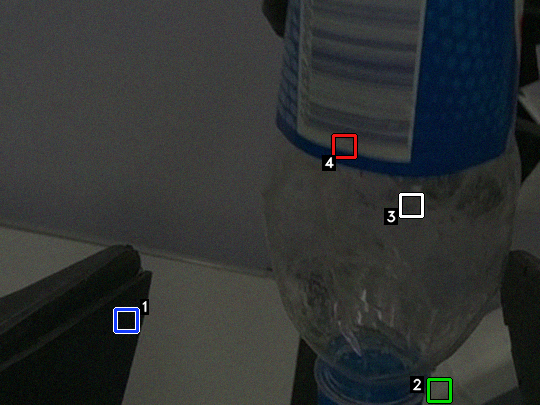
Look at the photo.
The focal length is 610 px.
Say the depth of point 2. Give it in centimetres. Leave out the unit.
47.7
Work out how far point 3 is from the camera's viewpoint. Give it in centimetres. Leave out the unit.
11.8
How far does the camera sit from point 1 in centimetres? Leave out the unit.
14.1
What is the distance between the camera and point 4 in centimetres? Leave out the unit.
11.6
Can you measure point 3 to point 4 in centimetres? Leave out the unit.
1.8
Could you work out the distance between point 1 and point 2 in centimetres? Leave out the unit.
39.6
